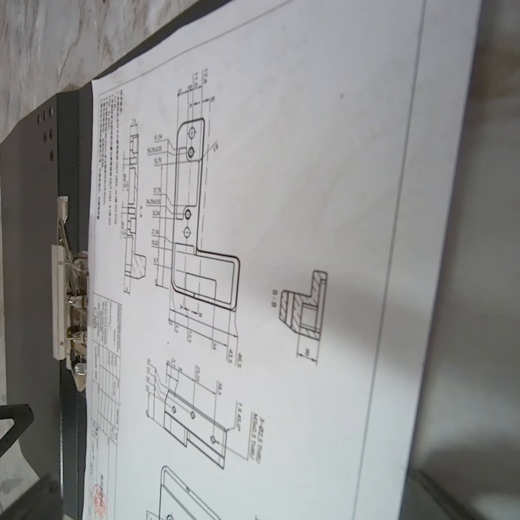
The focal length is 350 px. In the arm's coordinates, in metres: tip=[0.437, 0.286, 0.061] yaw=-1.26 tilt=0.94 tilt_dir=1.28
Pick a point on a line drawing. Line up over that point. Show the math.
Line drawing: pixel (301, 307)
Spot straight below the gripper: (307, 451)
Error right in the picture ≈ 0.000 m
Error up in the picture ≈ 0.044 m
Picture right, in the arm's axes = (cos(yaw), sin(yaw)) = (cos(-1.26), sin(-1.26)) = (0.306, -0.952)
Picture up, in the arm's axes = (-sin(yaw), cos(yaw)) = (0.952, 0.306)
Move = error right × picture right + error up × picture up = 0.000 × (0.306, -0.952) + 0.044 × (0.952, 0.306) = (0.042, 0.013) m
Target = tip + move = (0.437, 0.286) + (0.042, 0.013) = (0.479, 0.299) m
Distance to move = √(0.042² + 0.013²) = 0.044 m
Lined up before the move (within 0.02 m)? 0.044 ≥ 0.02, so no
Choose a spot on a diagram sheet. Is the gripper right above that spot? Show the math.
Diagram sheet: pixel (277, 129)
Spot straight below the gripper: (307, 451)
Error right in the picture ≈ -0.007 m
Error up in the picture ≈ 0.101 m
Picture right, in the arm's axes = (cos(yaw), sin(yaw)) = (cos(-1.26), sin(-1.26)) = (0.306, -0.952)
Picture up, in the arm's axes = (-sin(yaw), cos(yaw)) = (0.952, 0.306)
Move = error right × picture right + error up × picture up = -0.007 × (0.306, -0.952) + 0.101 × (0.952, 0.306) = (0.094, 0.038) m
Target = tip + move = (0.437, 0.286) + (0.094, 0.038) = (0.531, 0.324) m
Distance to move = √(0.094² + 0.038²) = 0.101 m
Lined up (within 0.02 m)? 0.101 ≥ 0.02, so no
